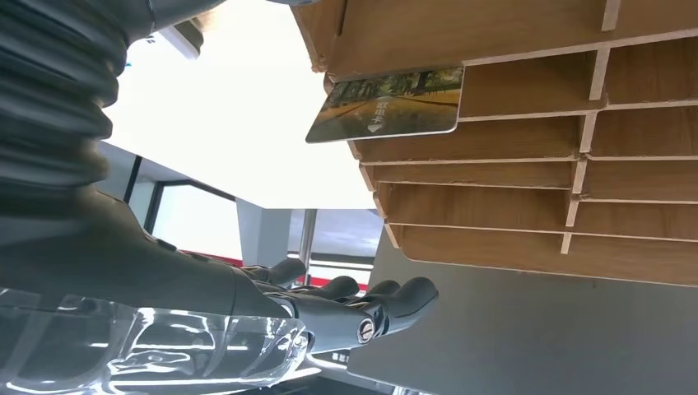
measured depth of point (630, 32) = 0.102 meters
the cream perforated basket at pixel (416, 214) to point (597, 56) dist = Not in frame
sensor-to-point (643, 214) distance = 0.165 meters
